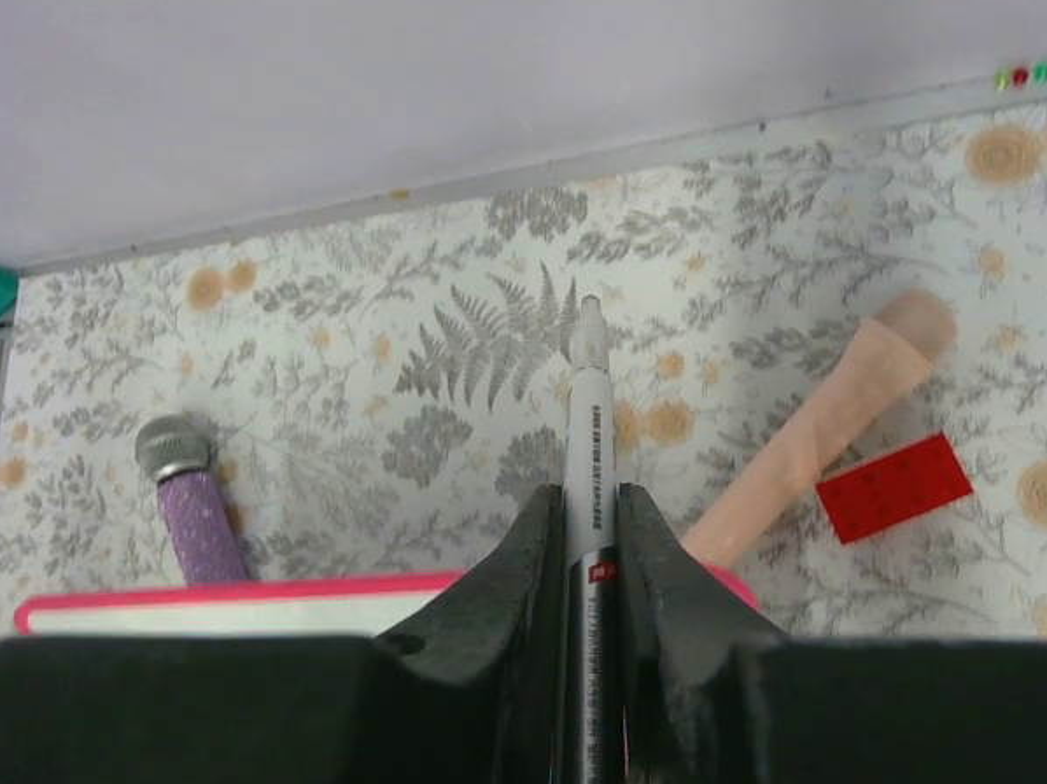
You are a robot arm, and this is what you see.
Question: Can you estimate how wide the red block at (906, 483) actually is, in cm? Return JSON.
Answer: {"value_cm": 3.0}

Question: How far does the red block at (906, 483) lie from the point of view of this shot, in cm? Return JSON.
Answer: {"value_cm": 34.8}

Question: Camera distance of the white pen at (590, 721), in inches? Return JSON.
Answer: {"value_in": 3.9}

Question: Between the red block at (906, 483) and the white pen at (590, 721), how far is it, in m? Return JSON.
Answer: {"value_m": 0.288}

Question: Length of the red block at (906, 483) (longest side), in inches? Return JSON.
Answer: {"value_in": 2.4}

